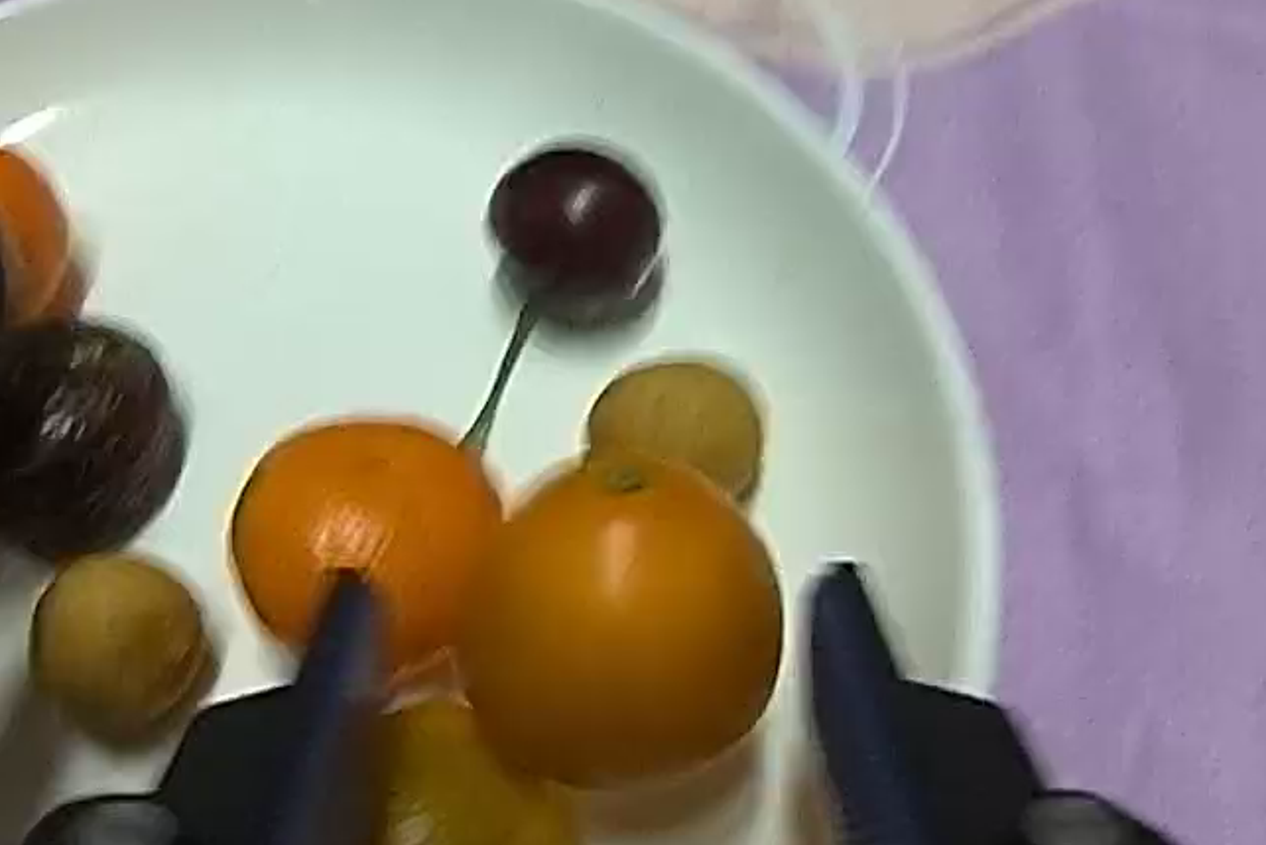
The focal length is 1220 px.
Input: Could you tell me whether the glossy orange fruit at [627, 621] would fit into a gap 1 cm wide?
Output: no
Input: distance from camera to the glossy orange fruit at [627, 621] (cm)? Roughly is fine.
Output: approx. 11 cm
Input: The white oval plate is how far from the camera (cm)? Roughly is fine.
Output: approx. 24 cm
